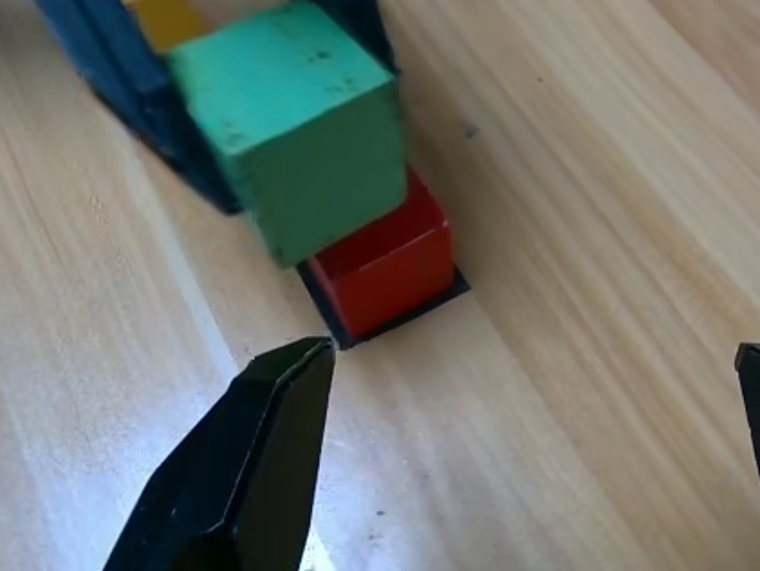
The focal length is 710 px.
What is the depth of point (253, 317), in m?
0.240
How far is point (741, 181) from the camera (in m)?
0.266
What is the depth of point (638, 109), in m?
0.281
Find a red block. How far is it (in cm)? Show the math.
Location: (387, 270)
Opposite edges: (324, 291), (445, 219)
Span in the image = sqrt((445 - 324)^2 + (291 - 219)^2) = 141 px
Actual span: about 4.1 cm
Distance = focal length * actual span / span in the image = 710 * 4.1 / 141 = 20.6 cm
